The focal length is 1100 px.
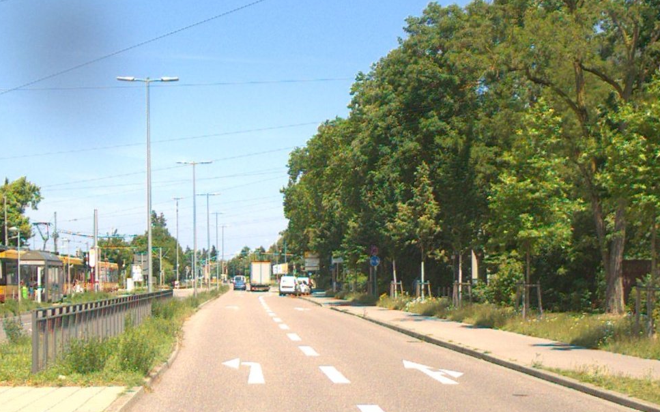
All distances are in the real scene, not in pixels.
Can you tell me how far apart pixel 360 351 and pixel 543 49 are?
42.7 feet

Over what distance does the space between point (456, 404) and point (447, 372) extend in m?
4.76

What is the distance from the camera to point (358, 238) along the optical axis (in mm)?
70297

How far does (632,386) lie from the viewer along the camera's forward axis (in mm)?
14958

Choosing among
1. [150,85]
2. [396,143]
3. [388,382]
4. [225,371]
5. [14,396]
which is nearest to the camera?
[14,396]

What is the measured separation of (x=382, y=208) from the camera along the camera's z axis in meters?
59.4

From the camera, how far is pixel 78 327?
1857cm

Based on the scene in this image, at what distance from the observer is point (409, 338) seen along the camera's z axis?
29.1 m

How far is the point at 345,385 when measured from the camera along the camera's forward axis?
15.7 metres

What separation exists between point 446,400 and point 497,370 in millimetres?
5012

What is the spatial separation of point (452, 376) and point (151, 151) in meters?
26.1

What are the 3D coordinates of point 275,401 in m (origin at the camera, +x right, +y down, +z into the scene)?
(-0.68, 2.31, 13.59)

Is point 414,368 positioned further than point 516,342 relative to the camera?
No

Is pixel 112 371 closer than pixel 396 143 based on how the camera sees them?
Yes

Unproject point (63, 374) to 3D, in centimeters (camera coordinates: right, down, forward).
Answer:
(-368, 222, 1497)

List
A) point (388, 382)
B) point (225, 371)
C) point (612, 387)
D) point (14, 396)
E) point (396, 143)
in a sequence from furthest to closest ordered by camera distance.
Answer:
point (396, 143) → point (225, 371) → point (388, 382) → point (612, 387) → point (14, 396)

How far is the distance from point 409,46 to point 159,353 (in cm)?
4644

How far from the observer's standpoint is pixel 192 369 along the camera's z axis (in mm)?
18361

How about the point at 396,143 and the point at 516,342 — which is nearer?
the point at 516,342

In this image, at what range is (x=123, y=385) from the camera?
14283mm

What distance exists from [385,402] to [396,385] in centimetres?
238

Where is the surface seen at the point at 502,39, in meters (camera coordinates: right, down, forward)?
(6.04, -5.54, 39.52)

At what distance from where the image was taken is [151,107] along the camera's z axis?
4184 cm
